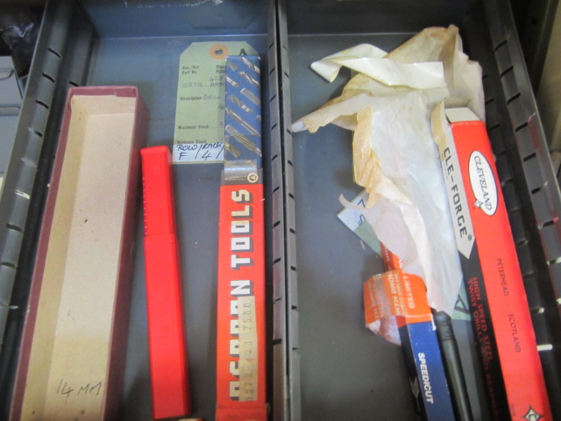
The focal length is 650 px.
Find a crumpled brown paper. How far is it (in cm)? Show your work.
Position in the image: (406, 154)
Opposite edges: (397, 48), (433, 306)
Apparent span = √((433 − 397)² + (306 − 48)²) = 260 px
True span ≈ 20.2 cm
Depth = focal length × true span ÷ apparent span = 650 × 20.2 ÷ 260 = 50.5 cm
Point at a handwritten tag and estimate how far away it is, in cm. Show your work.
Position in the image: (203, 98)
Opposite edges: (190, 162), (213, 41)
Apparent span = √((213 − 190)² + (162 − 41)²) = 123 px
True span ≈ 10.4 cm
Depth = focal length × true span ÷ apparent span = 650 × 10.4 ÷ 123 = 55.0 cm
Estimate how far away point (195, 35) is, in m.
0.576
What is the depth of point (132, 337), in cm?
48.4
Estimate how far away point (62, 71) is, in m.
0.524
